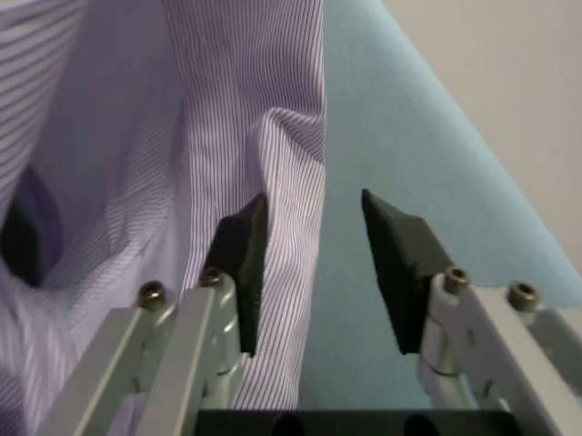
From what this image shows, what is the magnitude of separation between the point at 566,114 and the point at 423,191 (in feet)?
0.831

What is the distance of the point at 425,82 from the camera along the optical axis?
0.398 meters

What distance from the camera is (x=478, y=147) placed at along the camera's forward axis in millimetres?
397

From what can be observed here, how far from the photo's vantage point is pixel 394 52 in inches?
15.59

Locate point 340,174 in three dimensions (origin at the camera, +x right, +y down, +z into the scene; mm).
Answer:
(74, -48, 416)

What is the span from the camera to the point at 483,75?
456 mm

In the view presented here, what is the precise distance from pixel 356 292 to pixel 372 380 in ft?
0.335

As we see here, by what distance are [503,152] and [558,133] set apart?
0.244 feet

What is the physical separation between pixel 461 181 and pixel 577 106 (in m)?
0.214

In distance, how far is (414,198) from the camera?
40.1 cm

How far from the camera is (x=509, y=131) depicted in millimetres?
459

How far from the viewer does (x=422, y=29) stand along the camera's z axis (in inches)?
18.25

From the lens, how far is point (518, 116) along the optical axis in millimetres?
453

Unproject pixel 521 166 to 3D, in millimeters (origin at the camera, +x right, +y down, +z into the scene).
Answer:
(373, -64, 463)

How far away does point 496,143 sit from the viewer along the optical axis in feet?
1.531

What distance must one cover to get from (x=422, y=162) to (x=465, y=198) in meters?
0.069

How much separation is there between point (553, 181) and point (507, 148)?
0.252 feet

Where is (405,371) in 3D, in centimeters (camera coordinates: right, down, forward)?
(16.8, 16.4, 41.9)
